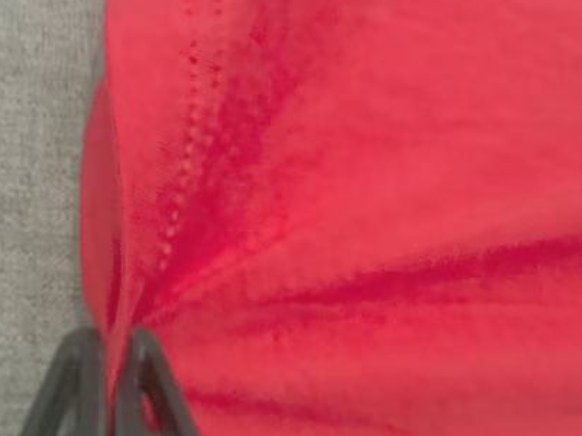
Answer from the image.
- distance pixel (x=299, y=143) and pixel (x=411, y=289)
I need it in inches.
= 1.4
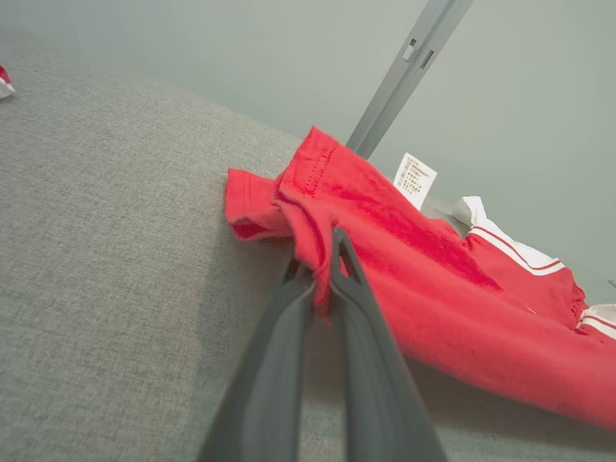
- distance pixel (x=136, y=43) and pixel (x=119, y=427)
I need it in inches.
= 25.9
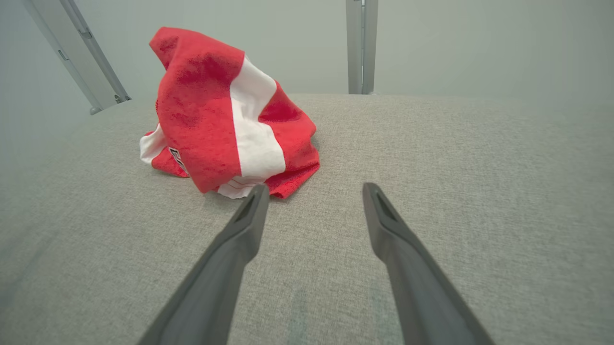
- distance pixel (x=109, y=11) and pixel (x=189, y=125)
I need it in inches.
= 38.5
